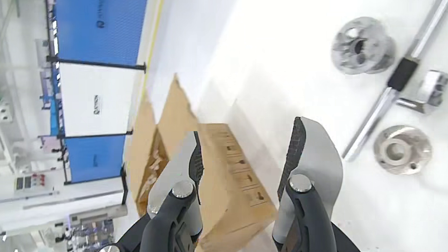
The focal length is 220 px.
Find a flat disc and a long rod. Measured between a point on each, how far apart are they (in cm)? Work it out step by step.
Flat disc: pixel (403, 148), depth ~ 23.1 cm
Long rod: pixel (405, 72), depth ~ 22.5 cm
Gap across the image ~ 8.2 cm
Depth gap = 23.1 - 22.5 = 0.6 cm
Distance = sqrt(gap across the image**2 + depth gap**2) = sqrt(8.2**2 + 0.6**2) = 8.2 cm
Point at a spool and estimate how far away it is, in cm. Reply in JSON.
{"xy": [363, 45], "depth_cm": 22.2}
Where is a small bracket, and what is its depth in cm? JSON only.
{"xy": [432, 85], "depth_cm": 20.0}
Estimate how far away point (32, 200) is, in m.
3.757
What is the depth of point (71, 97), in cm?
300.7
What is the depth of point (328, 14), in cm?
30.7
